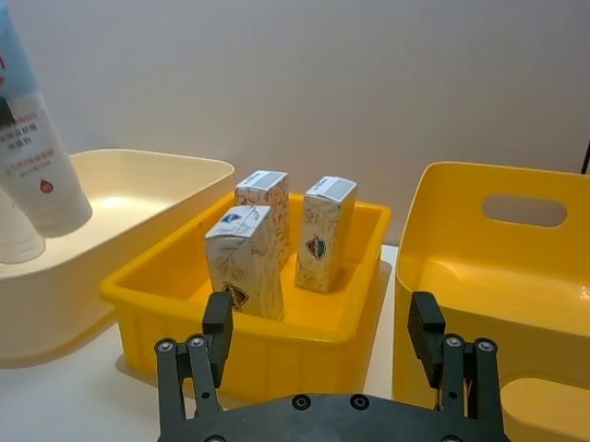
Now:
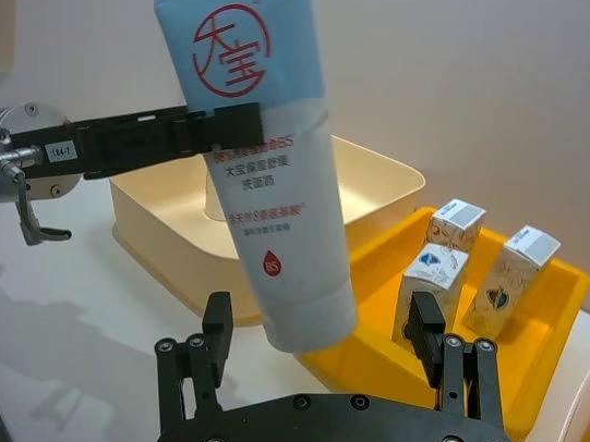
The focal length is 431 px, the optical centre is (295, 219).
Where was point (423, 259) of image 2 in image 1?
[225, 220]
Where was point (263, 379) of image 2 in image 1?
[81, 407]
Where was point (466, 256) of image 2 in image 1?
[268, 208]
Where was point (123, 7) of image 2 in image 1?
out of view
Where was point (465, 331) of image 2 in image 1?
[299, 292]
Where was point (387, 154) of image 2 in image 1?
[192, 153]
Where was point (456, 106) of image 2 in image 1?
[241, 89]
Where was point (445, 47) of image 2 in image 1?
[215, 35]
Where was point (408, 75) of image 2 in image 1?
[189, 70]
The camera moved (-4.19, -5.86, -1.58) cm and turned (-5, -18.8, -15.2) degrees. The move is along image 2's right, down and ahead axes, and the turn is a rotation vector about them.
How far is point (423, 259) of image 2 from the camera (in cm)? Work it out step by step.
In image 1: (225, 220)
Lens distortion: small
With the camera's turn undone = (225, 220) rotated by (5, 18.8, 15.2) degrees = (373, 183)
Disparity in y = 183 − 259 = -76 px
Pixels from centre = 183 − 219 = -36 px
Depth = (focal length × move down − pixels from centre × move ahead) / disparity = (431 × (-5.86) − (-36) × (-1.58)) / (-76) = (-2525.66 − 56.88) / (-76) = -2582.54 / (-76) = 34.0 cm
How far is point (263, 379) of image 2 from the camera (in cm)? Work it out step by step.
In image 1: (81, 407)
Lens distortion: small
With the camera's turn undone = (81, 407) rotated by (5, 18.8, 15.2) degrees = (209, 310)
Disparity in y = 310 − 379 = -69 px
Pixels from centre = 310 − 219 = 91 px
Depth = (focal length × move down − pixels from centre × move ahead) / disparity = (431 × (-5.86) − 91 × (-1.58)) / (-69) = (-2525.66 − (-143.78)) / (-69) = -2381.88 / (-69) = 34.5 cm
